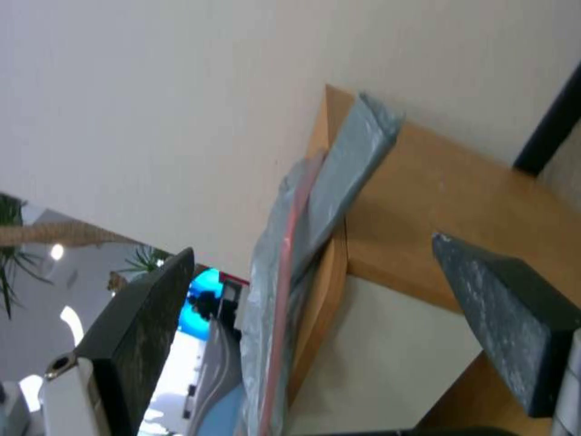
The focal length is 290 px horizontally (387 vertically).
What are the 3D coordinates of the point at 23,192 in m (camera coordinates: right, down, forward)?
(-0.614, -0.045, 0.671)

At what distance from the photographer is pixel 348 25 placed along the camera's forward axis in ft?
1.61

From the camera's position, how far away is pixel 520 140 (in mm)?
557

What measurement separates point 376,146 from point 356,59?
0.35 m

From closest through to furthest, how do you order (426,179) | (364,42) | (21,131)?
(426,179), (364,42), (21,131)

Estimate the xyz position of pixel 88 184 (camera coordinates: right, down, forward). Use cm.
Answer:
(-45.3, -5.6, 65.3)

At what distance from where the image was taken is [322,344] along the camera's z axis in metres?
0.29

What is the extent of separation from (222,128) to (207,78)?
0.07m

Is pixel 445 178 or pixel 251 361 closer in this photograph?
pixel 251 361

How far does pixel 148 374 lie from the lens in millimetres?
87

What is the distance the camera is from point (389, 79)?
52.3 centimetres

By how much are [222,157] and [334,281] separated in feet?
1.40

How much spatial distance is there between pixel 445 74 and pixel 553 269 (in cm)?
28.9

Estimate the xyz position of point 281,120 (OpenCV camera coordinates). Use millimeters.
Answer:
(-20, -141, 565)

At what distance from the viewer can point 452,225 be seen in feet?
1.12

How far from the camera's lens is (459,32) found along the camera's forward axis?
0.48 m

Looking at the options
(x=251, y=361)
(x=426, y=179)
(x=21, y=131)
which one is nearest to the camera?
(x=251, y=361)

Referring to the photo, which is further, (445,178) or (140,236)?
(140,236)

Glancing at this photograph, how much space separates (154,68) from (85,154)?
22.8 cm

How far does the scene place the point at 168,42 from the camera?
0.52m

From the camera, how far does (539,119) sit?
53.9cm

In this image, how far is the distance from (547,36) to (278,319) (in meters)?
0.57

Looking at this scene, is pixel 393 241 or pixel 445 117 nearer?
pixel 393 241
